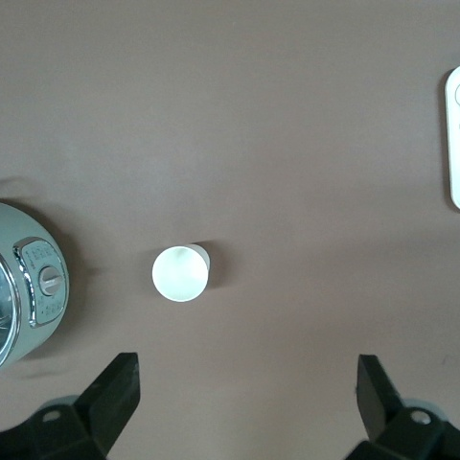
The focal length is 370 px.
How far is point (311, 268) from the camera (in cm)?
59.4
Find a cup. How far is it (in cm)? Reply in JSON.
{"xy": [179, 272], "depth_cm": 50.9}
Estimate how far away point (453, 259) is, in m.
0.595
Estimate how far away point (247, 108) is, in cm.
55.8
